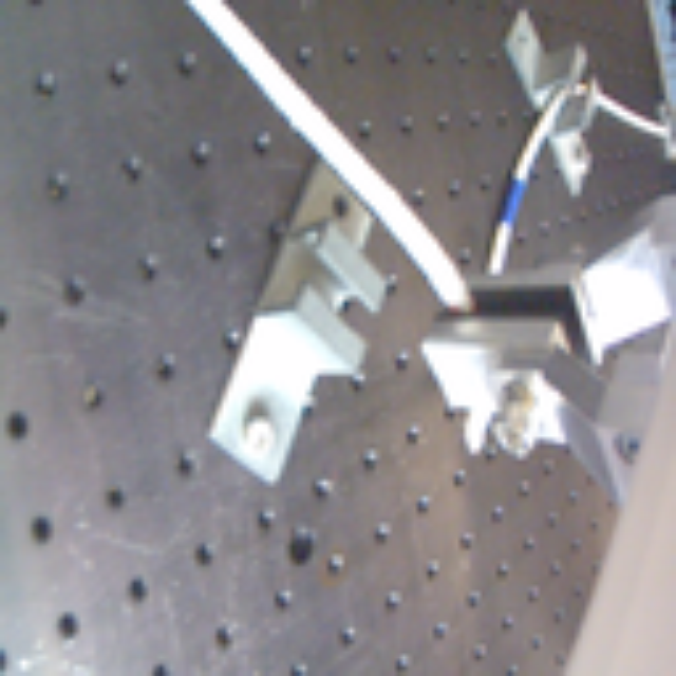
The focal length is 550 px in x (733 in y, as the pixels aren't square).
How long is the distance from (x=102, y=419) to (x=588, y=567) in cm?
30.1

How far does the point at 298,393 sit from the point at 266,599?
0.057 meters

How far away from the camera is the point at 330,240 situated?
6.90 inches

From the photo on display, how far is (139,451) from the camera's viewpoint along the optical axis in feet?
0.541

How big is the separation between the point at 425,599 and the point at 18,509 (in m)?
0.170

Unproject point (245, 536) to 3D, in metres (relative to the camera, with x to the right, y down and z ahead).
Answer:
(-0.030, 0.052, 0.185)

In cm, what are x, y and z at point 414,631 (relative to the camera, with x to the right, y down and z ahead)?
(3.6, 9.8, 23.1)

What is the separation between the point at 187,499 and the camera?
0.569 feet

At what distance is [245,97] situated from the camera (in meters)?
0.189

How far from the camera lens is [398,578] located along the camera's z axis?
0.741ft

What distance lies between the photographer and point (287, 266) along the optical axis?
0.194 metres

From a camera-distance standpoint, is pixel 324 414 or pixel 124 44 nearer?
pixel 124 44

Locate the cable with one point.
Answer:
(330,134)

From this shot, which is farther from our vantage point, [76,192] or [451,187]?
[451,187]

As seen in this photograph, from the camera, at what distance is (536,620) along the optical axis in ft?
0.941

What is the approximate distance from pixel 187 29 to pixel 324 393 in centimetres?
11.1

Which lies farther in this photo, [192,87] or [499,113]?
[499,113]

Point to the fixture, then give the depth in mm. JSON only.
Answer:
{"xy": [298, 330], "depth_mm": 177}

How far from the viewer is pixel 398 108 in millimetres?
233
